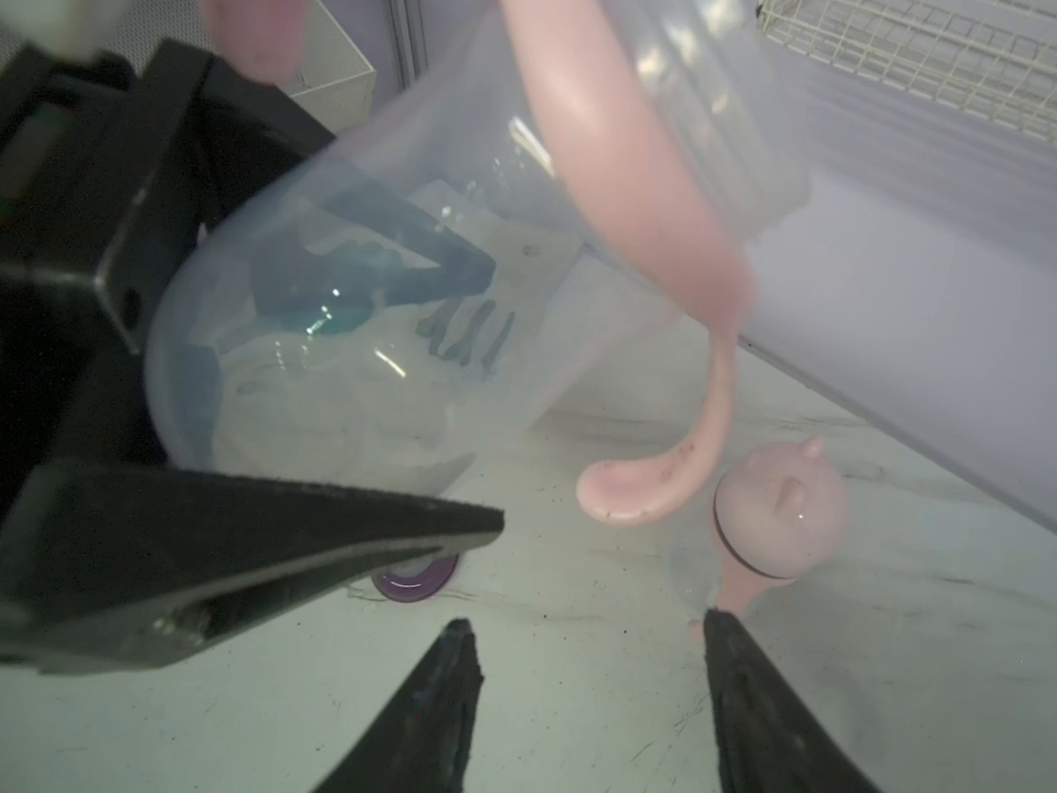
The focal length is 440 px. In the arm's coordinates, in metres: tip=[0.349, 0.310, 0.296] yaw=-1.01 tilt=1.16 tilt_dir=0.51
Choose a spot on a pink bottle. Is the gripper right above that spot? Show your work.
Pink bottle: at (777, 519)
Going straight down, the gripper lands at: (538, 738)
Error right in the image ≈ 0.110 m
Error up in the image ≈ 0.077 m
Image right, in the arm's axes = (cos(yaw), sin(yaw)) = (cos(-1.01), sin(-1.01)) = (0.532, -0.847)
Image up, in the arm's axes = (-sin(yaw), cos(yaw)) = (0.847, 0.532)
Move = error right × image right + error up × image up = 0.110 × (0.532, -0.847) + 0.077 × (0.847, 0.532) = (0.124, -0.052) m
New position = tip + move = (0.349, 0.310) + (0.124, -0.052) = (0.473, 0.258) m
Length of the move = √(0.124² + (-0.052)²) = 0.134 m
Lined up (within 0.02 m)? 0.134 ≥ 0.02, so no
